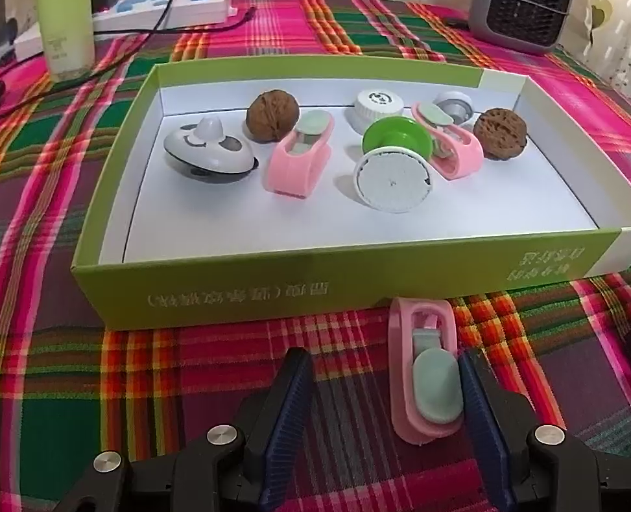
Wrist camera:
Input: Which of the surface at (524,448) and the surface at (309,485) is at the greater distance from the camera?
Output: The surface at (309,485).
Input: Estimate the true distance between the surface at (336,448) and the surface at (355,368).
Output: 2.9 cm.
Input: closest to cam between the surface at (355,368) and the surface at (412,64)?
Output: The surface at (355,368).
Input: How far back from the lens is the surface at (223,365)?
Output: 12.8 cm.
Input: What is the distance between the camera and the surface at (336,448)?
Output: 11.2 cm.
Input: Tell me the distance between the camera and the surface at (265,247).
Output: 16.0 cm.
